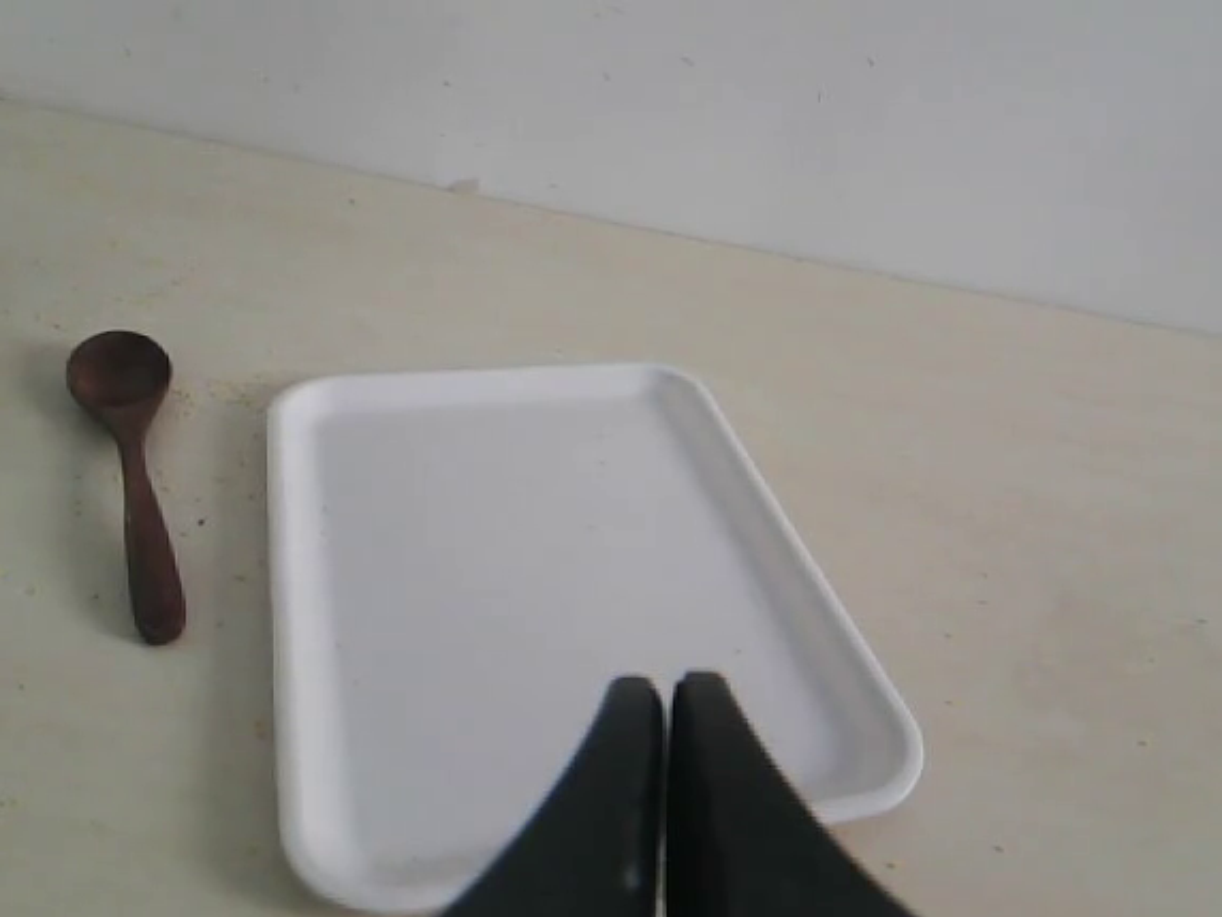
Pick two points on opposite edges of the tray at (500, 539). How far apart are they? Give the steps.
Physical span ≈ 20.1 cm
Edge pixels: (277, 647), (851, 624)
Apparent span = √((851 − 277)² + (647 − 624)²) = 574 px
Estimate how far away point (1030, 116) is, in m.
0.600
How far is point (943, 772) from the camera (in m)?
0.352
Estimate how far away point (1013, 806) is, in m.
0.345
